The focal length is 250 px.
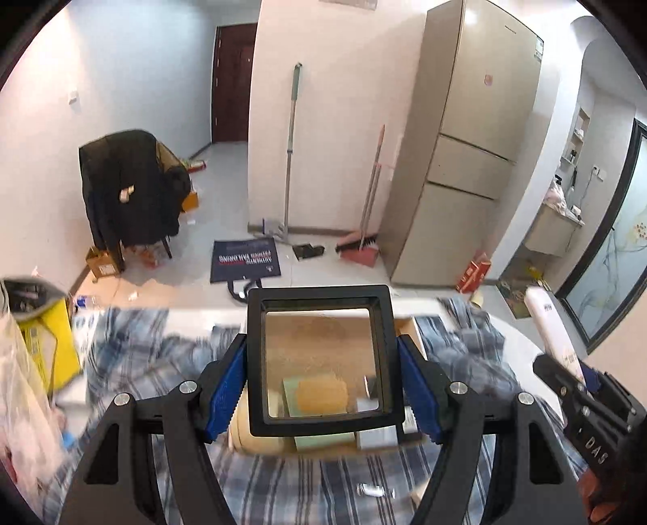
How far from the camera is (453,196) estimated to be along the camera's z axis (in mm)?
1094

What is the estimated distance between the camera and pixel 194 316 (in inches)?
13.84

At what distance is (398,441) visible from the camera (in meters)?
0.235

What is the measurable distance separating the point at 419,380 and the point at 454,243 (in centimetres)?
143.6

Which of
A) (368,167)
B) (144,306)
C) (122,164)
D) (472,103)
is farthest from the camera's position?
(368,167)

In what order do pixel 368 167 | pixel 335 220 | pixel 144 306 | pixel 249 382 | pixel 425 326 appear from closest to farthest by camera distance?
1. pixel 249 382
2. pixel 425 326
3. pixel 144 306
4. pixel 368 167
5. pixel 335 220

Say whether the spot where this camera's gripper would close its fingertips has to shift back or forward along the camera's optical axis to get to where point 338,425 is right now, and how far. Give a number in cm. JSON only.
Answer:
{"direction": "back", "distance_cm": 3.7}

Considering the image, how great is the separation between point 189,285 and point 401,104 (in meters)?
1.653

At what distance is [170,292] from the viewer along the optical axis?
4.102ft

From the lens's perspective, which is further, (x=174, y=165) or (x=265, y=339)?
(x=174, y=165)

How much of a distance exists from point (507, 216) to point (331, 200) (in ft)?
3.992

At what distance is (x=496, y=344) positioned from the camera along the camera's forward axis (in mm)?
336

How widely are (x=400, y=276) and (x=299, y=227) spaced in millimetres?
778

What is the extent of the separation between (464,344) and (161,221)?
1400mm

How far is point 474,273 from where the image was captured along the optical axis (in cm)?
141.3

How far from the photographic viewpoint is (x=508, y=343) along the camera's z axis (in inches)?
15.02

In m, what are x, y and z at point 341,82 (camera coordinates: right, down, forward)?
(0.102, -1.068, 1.097)

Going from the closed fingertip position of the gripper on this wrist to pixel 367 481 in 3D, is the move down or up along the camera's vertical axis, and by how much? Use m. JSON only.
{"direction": "down", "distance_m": 0.208}

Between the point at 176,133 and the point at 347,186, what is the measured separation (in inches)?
93.44

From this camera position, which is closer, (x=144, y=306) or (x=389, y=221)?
(x=144, y=306)

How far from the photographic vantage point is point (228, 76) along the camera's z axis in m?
2.736

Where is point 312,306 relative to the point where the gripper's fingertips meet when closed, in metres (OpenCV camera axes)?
(-0.005, -0.019, -0.012)

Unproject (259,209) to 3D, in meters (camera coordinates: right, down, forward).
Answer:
(-0.443, -0.437, 1.636)

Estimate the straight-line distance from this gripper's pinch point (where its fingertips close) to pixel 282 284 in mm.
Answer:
1311

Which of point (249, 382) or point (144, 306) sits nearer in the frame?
point (249, 382)

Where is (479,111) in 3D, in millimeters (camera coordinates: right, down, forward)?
(701, -727, 774)

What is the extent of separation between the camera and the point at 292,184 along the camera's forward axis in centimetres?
152.4
